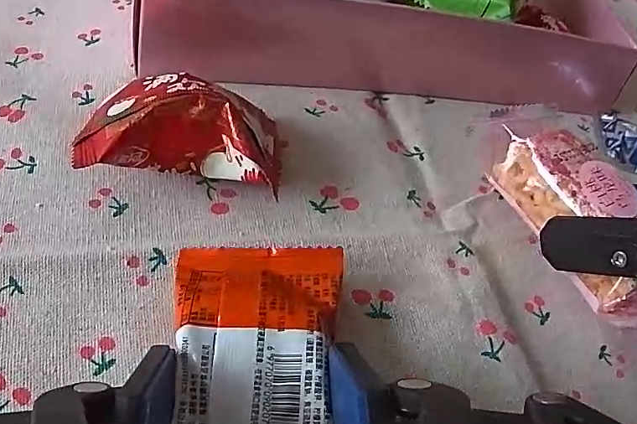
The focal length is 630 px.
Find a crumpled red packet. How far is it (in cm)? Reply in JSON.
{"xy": [177, 141], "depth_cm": 20.3}
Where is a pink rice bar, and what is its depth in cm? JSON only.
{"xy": [560, 182], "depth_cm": 19.8}
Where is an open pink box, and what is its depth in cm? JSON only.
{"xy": [374, 48], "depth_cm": 24.7}
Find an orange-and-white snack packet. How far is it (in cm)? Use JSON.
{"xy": [259, 341], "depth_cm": 15.1}
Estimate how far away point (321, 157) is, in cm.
23.1
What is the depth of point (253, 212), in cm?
21.0
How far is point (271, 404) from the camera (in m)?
0.14
